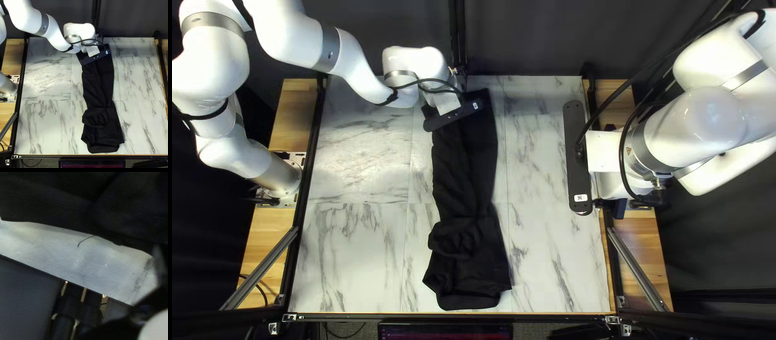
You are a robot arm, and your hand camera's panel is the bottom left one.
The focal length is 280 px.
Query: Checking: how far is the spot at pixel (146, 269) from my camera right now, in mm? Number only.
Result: 245
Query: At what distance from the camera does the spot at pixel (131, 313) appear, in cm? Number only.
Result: 10.4
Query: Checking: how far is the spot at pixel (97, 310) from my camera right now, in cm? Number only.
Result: 29.0
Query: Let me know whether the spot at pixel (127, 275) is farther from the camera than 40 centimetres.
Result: no
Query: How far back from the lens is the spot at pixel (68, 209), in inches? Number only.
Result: 8.0
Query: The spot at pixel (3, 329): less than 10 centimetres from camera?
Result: no
